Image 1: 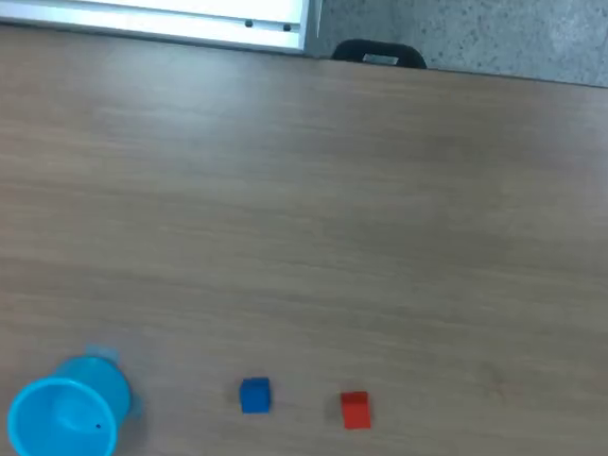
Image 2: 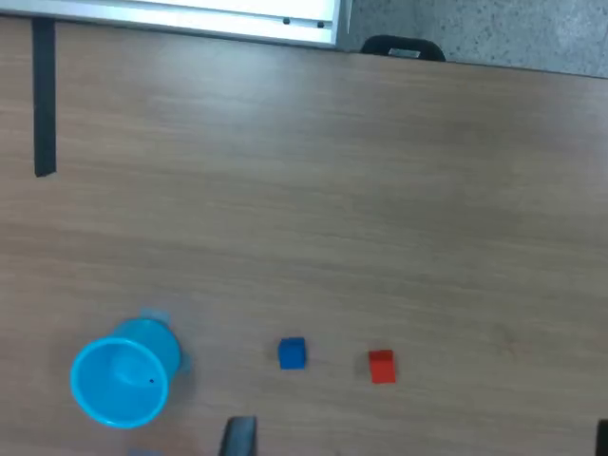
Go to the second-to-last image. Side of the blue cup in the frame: left.
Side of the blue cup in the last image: left.
